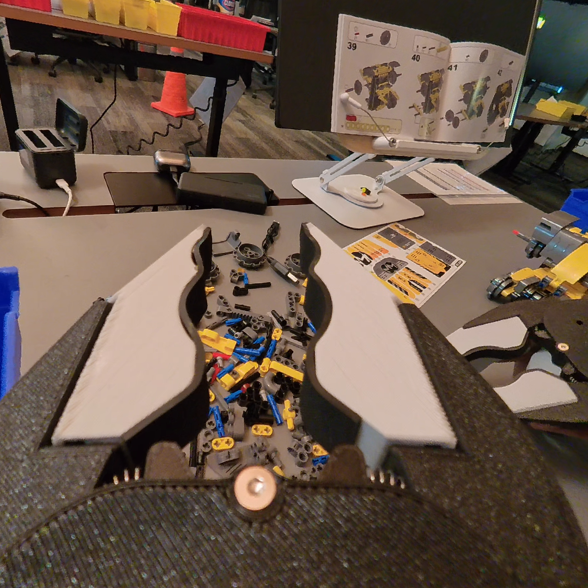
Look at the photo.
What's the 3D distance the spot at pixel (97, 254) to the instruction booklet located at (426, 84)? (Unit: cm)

46.6 cm

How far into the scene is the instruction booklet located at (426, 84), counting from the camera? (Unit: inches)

18.2 in

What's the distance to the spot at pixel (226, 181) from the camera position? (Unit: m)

0.561 m

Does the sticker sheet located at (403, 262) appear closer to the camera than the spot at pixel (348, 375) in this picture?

no

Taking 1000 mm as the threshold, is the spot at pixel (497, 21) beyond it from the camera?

no

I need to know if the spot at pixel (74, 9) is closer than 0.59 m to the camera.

no

